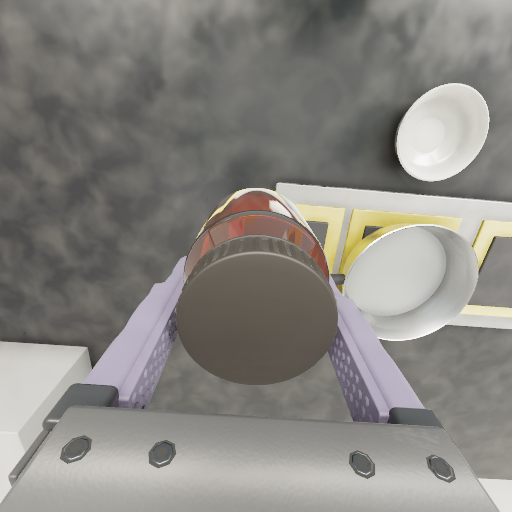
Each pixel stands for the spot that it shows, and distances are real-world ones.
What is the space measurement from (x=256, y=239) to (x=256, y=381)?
56mm

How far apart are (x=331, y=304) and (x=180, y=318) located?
52mm

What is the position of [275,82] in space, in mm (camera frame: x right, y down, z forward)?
(23, -201, 314)

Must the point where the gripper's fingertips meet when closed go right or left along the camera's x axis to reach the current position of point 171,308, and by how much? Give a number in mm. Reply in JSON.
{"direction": "left", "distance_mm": 33}

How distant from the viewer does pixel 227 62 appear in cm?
30.6

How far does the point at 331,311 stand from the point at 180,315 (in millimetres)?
52

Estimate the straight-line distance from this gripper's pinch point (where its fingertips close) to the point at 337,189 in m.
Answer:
0.24

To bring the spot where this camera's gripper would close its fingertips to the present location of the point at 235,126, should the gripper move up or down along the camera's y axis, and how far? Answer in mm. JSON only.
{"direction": "up", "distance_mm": 170}

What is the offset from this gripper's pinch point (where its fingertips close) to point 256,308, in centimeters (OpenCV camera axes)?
(0.2, 0.7, -7.5)

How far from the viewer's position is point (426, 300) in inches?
15.80

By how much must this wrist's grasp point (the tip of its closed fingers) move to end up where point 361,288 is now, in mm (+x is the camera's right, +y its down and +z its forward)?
(155, 36, 226)

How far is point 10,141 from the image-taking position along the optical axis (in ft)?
1.11

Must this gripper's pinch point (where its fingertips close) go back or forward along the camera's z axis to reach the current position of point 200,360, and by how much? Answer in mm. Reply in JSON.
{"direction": "back", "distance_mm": 66}

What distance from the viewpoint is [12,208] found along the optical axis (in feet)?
1.22

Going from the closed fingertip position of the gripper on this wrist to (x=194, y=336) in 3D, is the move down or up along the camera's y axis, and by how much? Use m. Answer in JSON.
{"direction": "down", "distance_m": 0.018}

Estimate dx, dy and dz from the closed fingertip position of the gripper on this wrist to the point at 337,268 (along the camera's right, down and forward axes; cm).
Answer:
(12.1, 0.7, 23.0)

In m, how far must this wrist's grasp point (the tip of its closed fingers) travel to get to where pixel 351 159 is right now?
0.26

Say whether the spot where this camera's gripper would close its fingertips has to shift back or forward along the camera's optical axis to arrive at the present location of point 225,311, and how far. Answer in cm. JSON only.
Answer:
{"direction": "back", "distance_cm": 7.5}

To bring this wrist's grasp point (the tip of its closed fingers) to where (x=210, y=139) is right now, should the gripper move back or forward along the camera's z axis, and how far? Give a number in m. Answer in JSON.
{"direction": "forward", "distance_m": 0.170}

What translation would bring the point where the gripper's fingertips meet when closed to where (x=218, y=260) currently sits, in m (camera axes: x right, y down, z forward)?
(-0.011, -0.009, -0.082)
